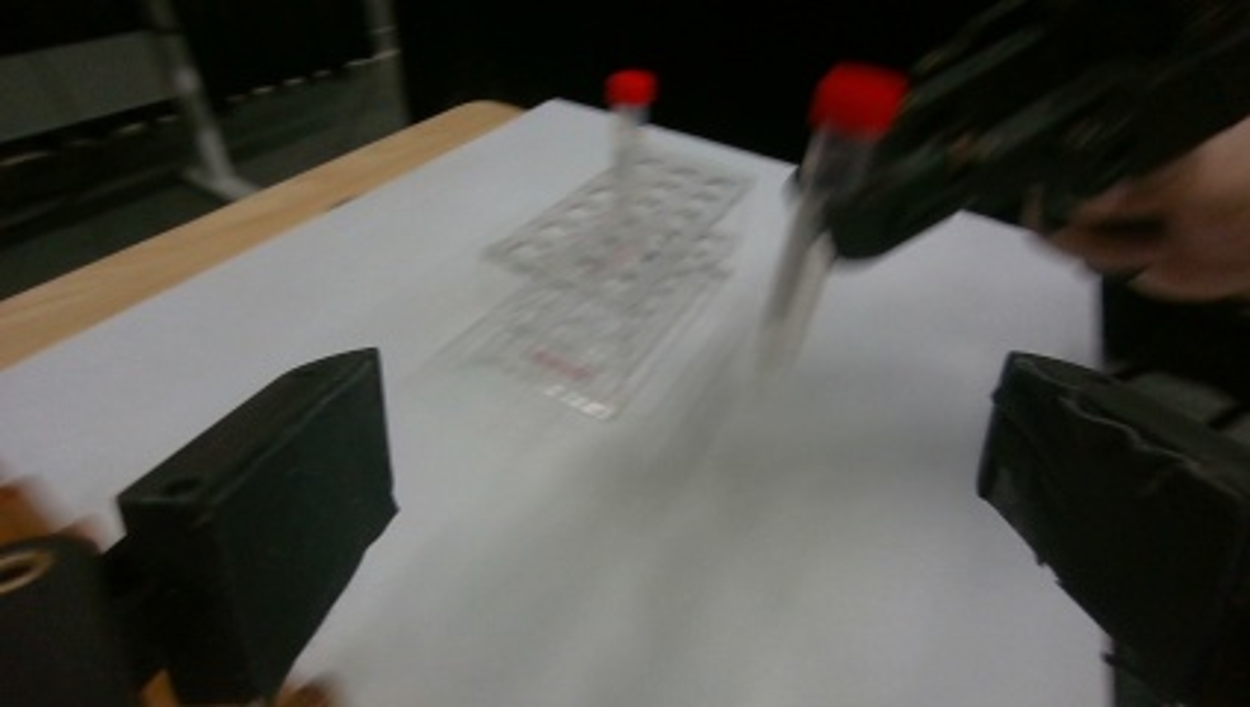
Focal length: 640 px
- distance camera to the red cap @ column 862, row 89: 16.9 centimetres.
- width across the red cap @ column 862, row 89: 2.1 centimetres.
